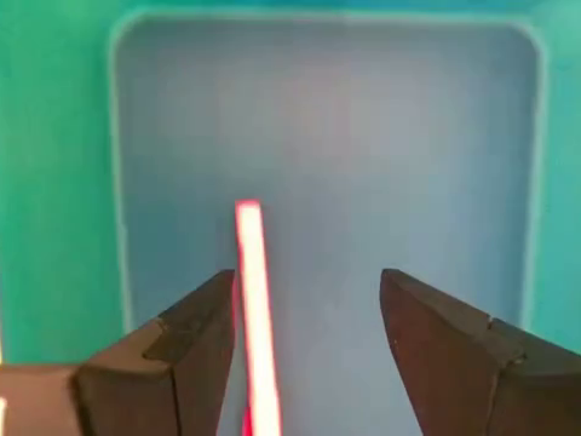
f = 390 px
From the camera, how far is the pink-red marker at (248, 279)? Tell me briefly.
The depth is 14.7 centimeters.
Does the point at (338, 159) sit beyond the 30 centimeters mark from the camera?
no
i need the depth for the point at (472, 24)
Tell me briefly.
The camera is 15.3 centimeters from the point at (472, 24).
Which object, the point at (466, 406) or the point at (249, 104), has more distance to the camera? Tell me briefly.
My answer is the point at (249, 104).
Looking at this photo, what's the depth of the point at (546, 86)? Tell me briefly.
16.0 centimeters or so.
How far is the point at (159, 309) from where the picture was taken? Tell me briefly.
Somewhere near 15.0 centimeters.
